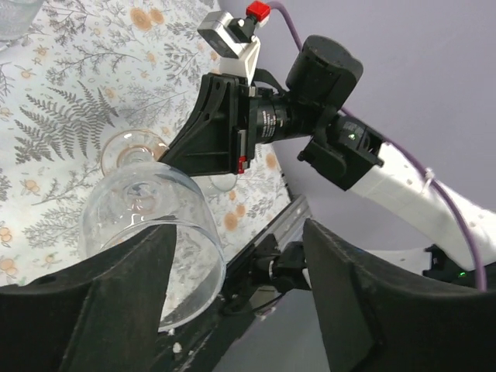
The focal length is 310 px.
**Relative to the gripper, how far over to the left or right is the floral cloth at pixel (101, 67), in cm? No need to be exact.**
left 21 cm

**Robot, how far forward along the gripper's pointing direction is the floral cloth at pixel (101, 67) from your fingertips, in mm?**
348 mm

